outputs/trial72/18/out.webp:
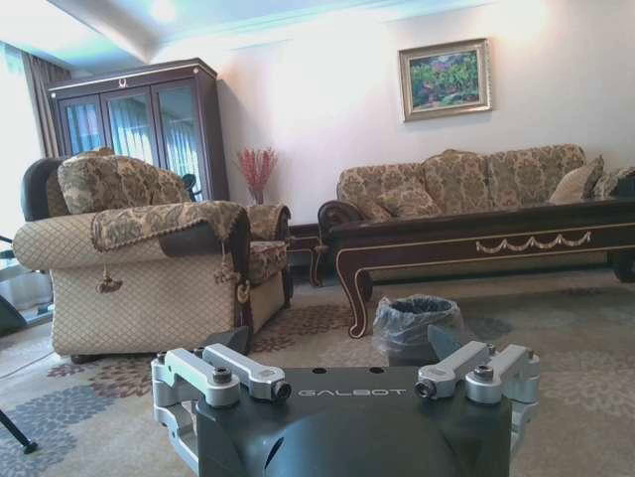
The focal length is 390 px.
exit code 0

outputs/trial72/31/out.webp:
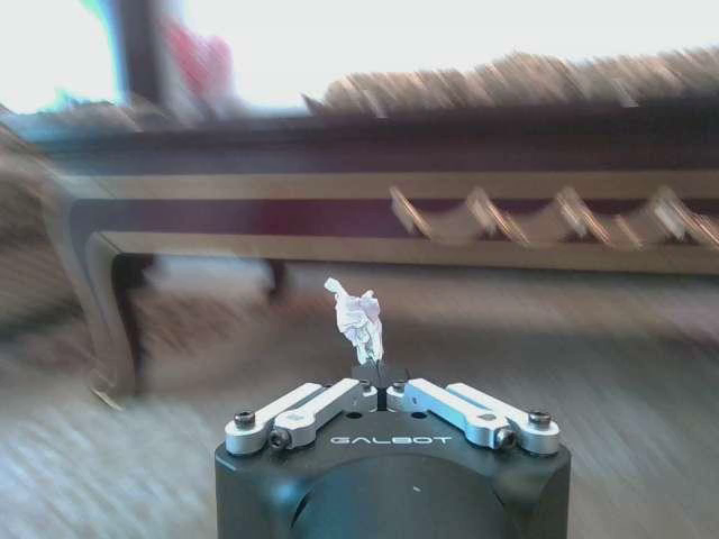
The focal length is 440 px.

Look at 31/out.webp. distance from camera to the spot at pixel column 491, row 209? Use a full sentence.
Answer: The z-distance from the camera to the spot at pixel column 491, row 209 is 0.54m.
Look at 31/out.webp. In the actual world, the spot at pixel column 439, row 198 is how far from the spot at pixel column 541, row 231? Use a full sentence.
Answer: The spot at pixel column 439, row 198 and the spot at pixel column 541, row 231 sit about 0.13m from each other.
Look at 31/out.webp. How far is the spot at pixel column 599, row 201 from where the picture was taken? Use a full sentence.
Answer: In camera coordinates, the spot at pixel column 599, row 201 has a depth of 0.51m.
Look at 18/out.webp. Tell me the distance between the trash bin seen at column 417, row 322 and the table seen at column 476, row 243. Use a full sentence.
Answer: The direct distance between the trash bin seen at column 417, row 322 and the table seen at column 476, row 243 works out to 0.73m.
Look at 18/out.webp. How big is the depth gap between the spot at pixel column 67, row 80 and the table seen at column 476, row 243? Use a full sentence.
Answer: With the table seen at column 476, row 243 set to zero depth, the spot at pixel column 67, row 80 sits at 1.98m.
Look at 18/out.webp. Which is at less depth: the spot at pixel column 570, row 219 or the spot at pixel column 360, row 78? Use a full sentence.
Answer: Looking at the spot at pixel column 570, row 219 and the spot at pixel column 360, row 78, what sits nearer the lens is the spot at pixel column 570, row 219.
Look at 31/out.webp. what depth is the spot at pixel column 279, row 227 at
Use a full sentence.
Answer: Looking through the camera, the spot at pixel column 279, row 227 is about 0.65m away.
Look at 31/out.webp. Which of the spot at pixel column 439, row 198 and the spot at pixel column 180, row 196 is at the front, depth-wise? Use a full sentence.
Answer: Between the spot at pixel column 439, row 198 and the spot at pixel column 180, row 196, the lens is nearest to the spot at pixel column 439, row 198.
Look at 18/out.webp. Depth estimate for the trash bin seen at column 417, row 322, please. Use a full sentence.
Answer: Along the camera's viewing axis, the trash bin seen at column 417, row 322 is 1.10m out.
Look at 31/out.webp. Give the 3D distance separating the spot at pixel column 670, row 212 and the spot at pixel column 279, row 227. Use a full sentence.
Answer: The estimated distance from the spot at pixel column 279, row 227 to the spot at pixel column 670, row 212 is 0.49m.
